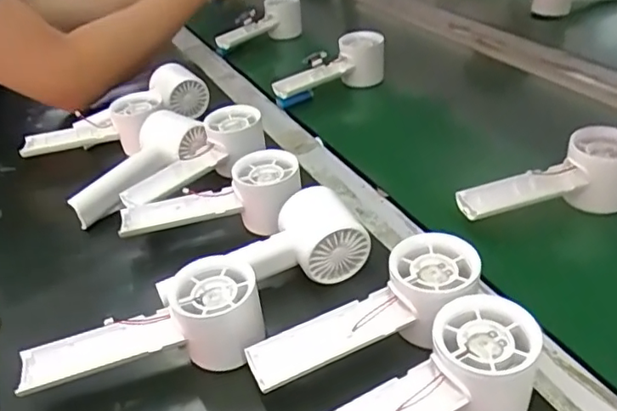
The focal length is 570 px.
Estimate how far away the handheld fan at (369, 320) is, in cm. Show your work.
Endpoints: (262, 393), (473, 246)
Actual span ≈ 16.8 cm
Span in pixels = √((473 − 262)² + (393 − 246)²) = 257 px
Distance = focal length × actual span ÷ span in pixels = 570 × 16.8 ÷ 257 = 37.3 cm
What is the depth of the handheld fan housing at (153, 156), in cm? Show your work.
Endpoints: (71, 207), (196, 120)
Actual span ≈ 15.0 cm
Span in pixels = √((196 − 71)² + (207 − 120)²) = 152 px
Distance = focal length × actual span ÷ span in pixels = 570 × 15.0 ÷ 152 = 56.2 cm
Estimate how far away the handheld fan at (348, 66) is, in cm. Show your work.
Endpoints: (272, 83), (384, 68)
Actual span ≈ 14.4 cm
Span in pixels = √((384 − 272)² + (83 − 68)²) = 113 px
Distance = focal length × actual span ÷ span in pixels = 570 × 14.4 ÷ 113 = 72.6 cm
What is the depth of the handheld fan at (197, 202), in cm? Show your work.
Endpoints: (121, 221), (299, 166)
Actual span ≈ 16.2 cm
Span in pixels = √((299 − 121)² + (221 − 166)²) = 186 px
Distance = focal length × actual span ÷ span in pixels = 570 × 16.2 ÷ 186 = 49.6 cm
